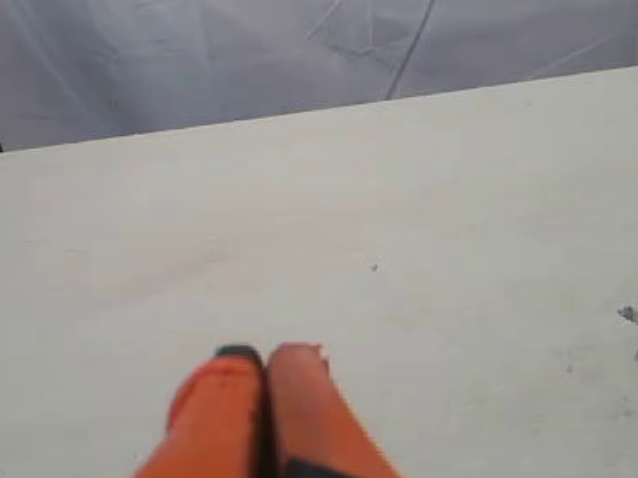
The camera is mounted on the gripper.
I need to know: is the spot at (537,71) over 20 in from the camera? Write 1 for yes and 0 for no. 1
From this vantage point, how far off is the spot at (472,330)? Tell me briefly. Along the camera's viewing axis, the spot at (472,330) is 44.5 cm out.
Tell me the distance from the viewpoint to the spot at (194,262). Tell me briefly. From where the picture was taken, the spot at (194,262) is about 52.3 cm away.
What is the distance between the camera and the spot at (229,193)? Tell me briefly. The camera is separated from the spot at (229,193) by 59.3 cm.
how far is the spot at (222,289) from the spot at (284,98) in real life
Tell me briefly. The spot at (284,98) and the spot at (222,289) sit about 39.0 cm from each other.
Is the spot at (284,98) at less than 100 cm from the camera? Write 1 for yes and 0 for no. 1
